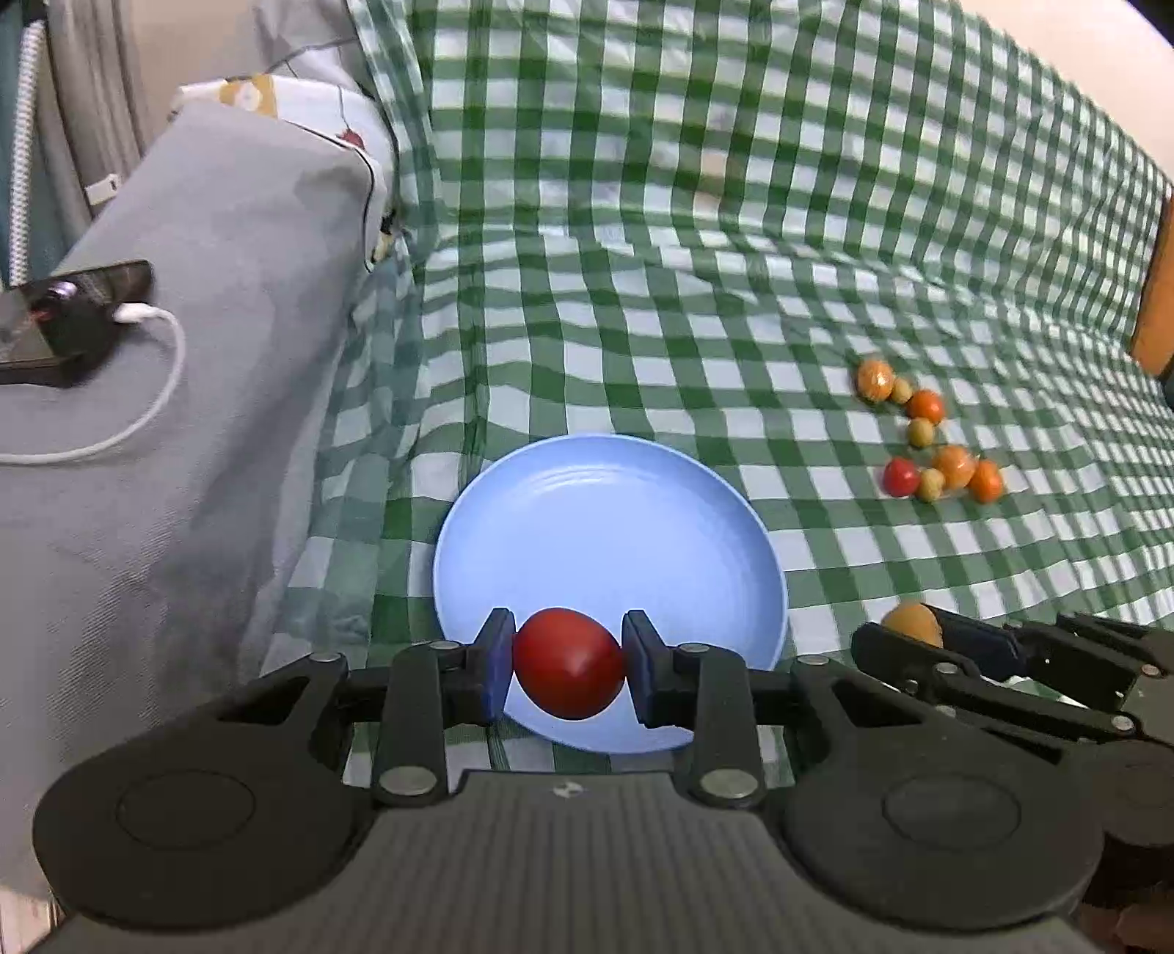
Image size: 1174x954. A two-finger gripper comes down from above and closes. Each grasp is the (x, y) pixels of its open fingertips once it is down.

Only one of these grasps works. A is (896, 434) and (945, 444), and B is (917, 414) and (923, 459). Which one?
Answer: A

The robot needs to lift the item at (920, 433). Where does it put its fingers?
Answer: [[899, 434], [938, 433]]

